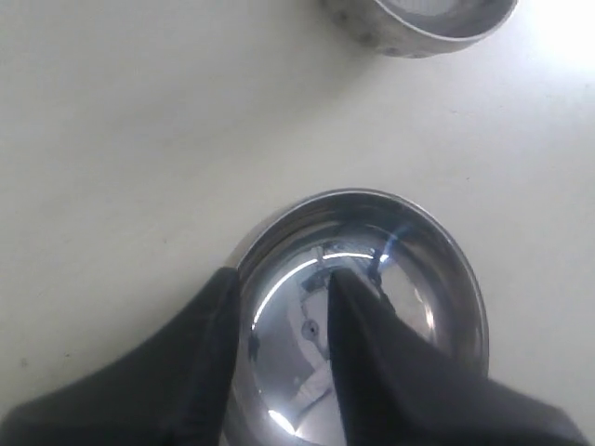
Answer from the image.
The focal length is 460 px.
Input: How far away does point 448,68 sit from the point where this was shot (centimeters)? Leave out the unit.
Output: 32.6
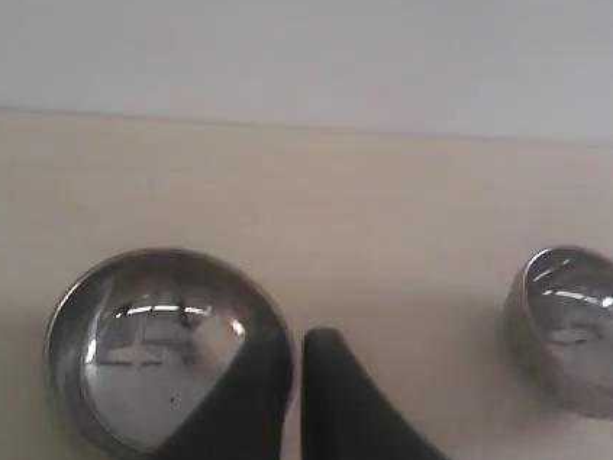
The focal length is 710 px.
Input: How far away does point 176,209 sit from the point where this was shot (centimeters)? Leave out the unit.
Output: 53.8
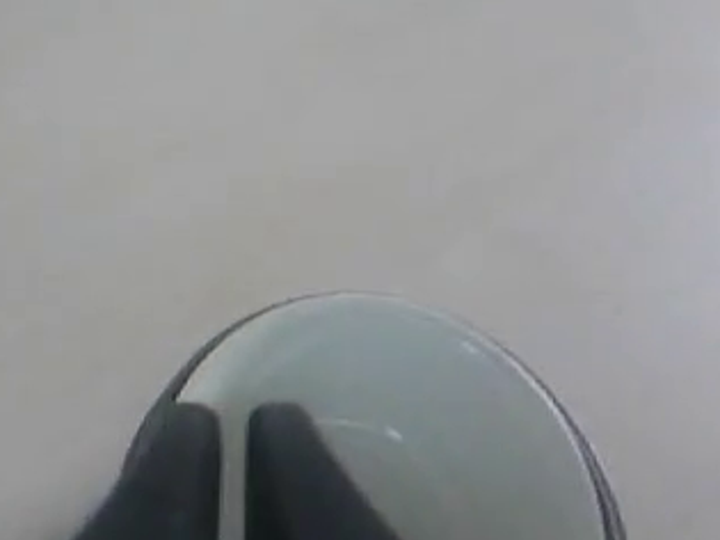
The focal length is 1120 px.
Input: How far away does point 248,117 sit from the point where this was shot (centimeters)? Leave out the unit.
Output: 46.0
